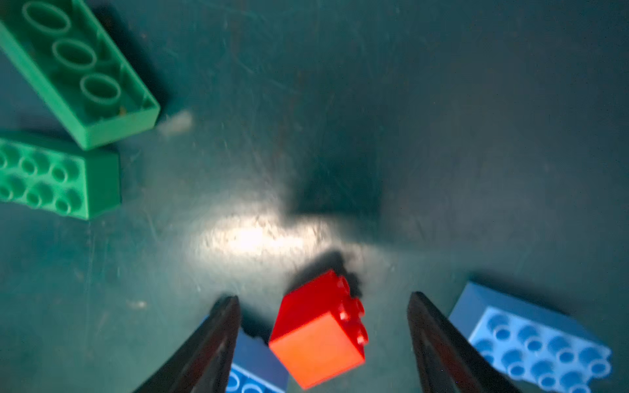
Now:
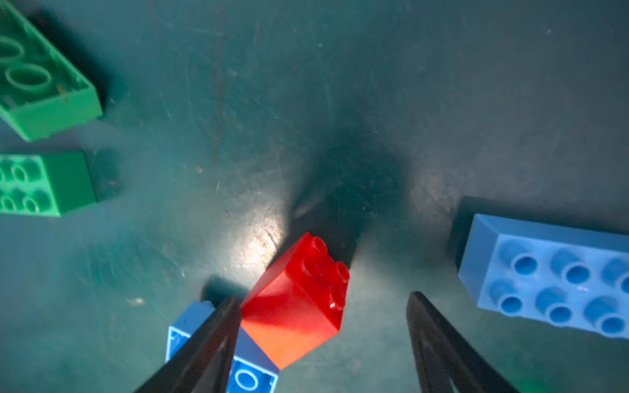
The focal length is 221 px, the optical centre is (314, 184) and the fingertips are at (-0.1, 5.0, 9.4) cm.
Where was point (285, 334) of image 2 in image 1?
[313, 359]
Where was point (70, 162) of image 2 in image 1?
[106, 165]
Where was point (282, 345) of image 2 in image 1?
[308, 368]
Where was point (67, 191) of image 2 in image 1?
[99, 193]
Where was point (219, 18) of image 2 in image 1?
[299, 81]
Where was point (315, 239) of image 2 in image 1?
[339, 281]
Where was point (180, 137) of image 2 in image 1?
[231, 166]
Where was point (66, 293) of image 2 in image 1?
[57, 285]
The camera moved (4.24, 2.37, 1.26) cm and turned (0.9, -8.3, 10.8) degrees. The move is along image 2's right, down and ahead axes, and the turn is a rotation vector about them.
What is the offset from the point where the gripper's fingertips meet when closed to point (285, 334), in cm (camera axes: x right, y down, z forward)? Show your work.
Match in image 1: (313, 359)
Lens distortion: small
Without the rotation = (313, 359) rotated by (-0.9, 8.3, -10.8) degrees = (380, 362)
Parallax in x = 380 - 285 = 95 px
Pixels from centre = 380 - 314 = 66 px
Depth = (focal length * move right - pixels from centre * move ahead) / parallax = (221 * 4.24 - 66 * 1.26) / 95 = (937.04 - 83.16) / 95 = 853.88 / 95 = 9.0 cm
Right of the camera ≈ -1.2 cm
Down from the camera ≈ 5.7 cm
Offset = (right, down, depth) - fingertips = (-1.2, 5.7, 9.0) - (-0.1, 5.0, 9.4) = (-1.1, 0.7, -0.4) cm
If I closed now, would that point be between the fingertips? yes
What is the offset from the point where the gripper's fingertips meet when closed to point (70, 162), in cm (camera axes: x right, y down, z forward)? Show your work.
Match in image 1: (106, 165)
Lens distortion: small
Without the rotation = (106, 165) rotated by (-0.9, 8.3, -10.8) degrees = (160, 203)
Parallax in x = 160 - 70 = 90 px
Pixels from centre = 160 - 314 = -154 px
Depth = (focal length * move right - pixels from centre * move ahead) / parallax = (221 * 4.24 - (-154) * 1.26) / 90 = (937.04 - (-194.04)) / 90 = 1131.08 / 90 = 12.6 cm
Right of the camera = (x - centre x) * depth / focal length = (70 - 314) * 12.6 / 221 = -13.9 cm
Down from the camera = (y - centre y) * depth / focal length = (162 - 184) * 12.6 / 221 = -1.3 cm
Offset = (right, down, depth) - fingertips = (-13.9, -1.3, 12.6) - (-0.1, 5.0, 9.4) = (-13.8, -6.3, 3.2) cm
If I closed now, would that point be between the fingertips? no
